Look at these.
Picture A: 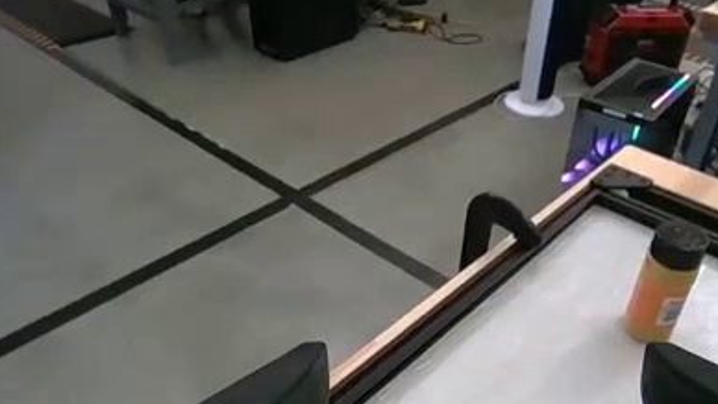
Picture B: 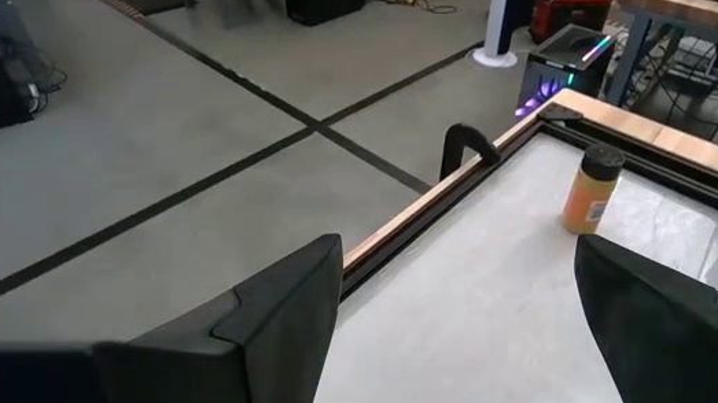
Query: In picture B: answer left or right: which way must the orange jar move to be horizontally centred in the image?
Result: left
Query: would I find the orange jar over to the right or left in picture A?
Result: right
